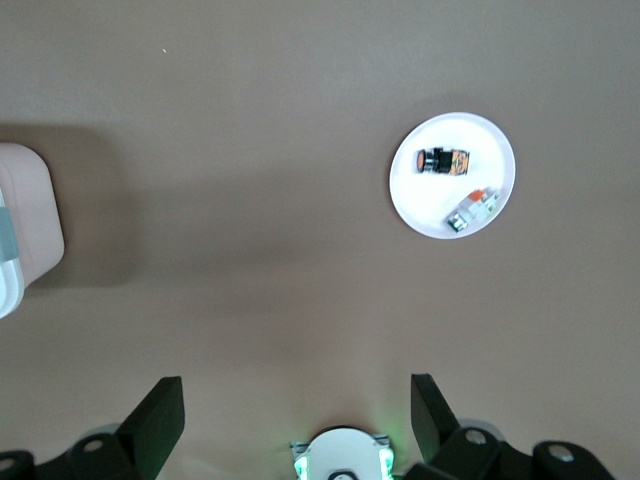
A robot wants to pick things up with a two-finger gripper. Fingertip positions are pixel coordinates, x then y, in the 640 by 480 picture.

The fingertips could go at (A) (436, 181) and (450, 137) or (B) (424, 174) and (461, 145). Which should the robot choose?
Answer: A

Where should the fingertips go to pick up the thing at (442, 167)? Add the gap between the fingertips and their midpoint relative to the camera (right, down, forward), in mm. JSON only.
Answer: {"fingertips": [[438, 178], [442, 139]], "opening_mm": 57, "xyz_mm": [174, -120, 568]}

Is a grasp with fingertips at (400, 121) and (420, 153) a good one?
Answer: No

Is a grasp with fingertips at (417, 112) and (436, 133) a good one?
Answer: Yes

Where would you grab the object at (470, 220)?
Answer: [[472, 134], [484, 112]]

